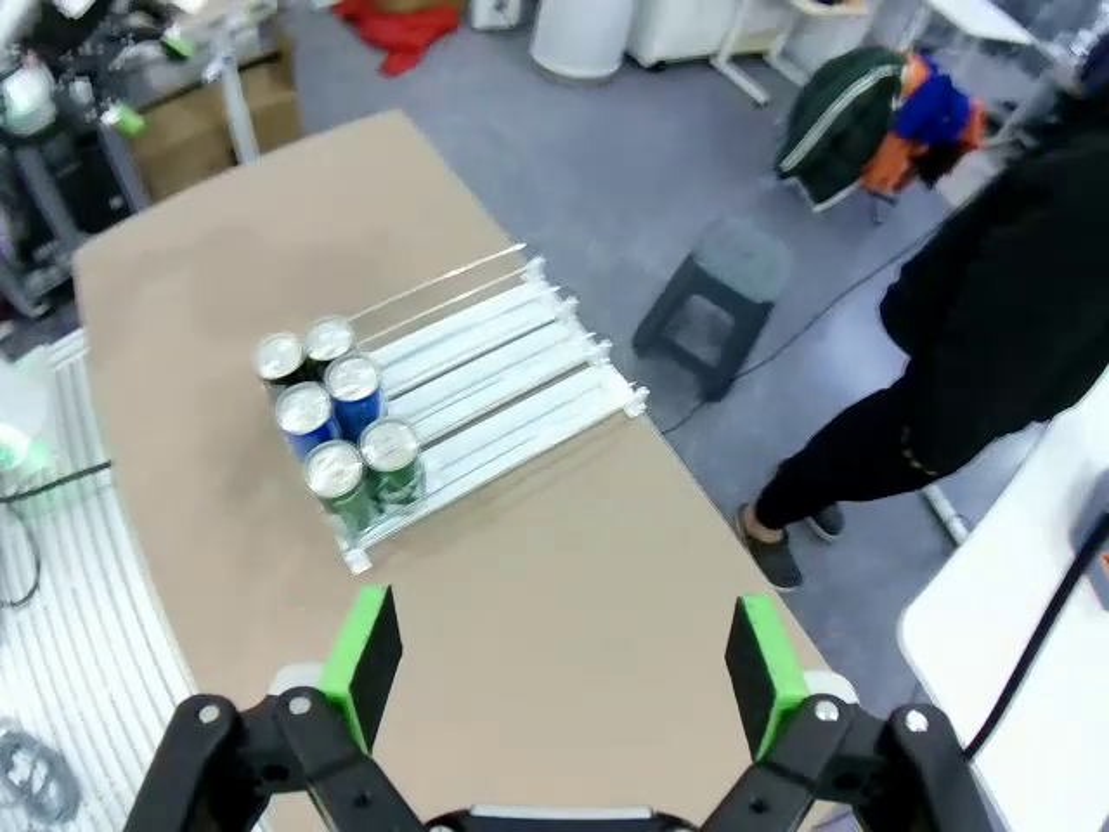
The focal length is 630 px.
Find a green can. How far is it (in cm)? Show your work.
Pixel: (390, 446)
Endpoints: (367, 469), (417, 455)
Span in pixels = √((417 − 367)² + (469 − 455)²) = 52 px
Actual span ≈ 4.6 cm
Distance from the camera = focal length × actual span ÷ span in pixels = 630 × 4.6 ÷ 52 = 55.7 cm
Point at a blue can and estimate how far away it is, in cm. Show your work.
Pixel: (352, 380)
Endpoints: (335, 403), (379, 388)
Span in pixels = √((379 − 335)² + (403 − 388)²) = 46 px
Actual span ≈ 4.3 cm
Distance from the camera = focal length × actual span ÷ span in pixels = 630 × 4.3 ÷ 46 = 58.9 cm
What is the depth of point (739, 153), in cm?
237.4
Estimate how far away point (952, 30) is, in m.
3.21
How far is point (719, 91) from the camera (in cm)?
256.7
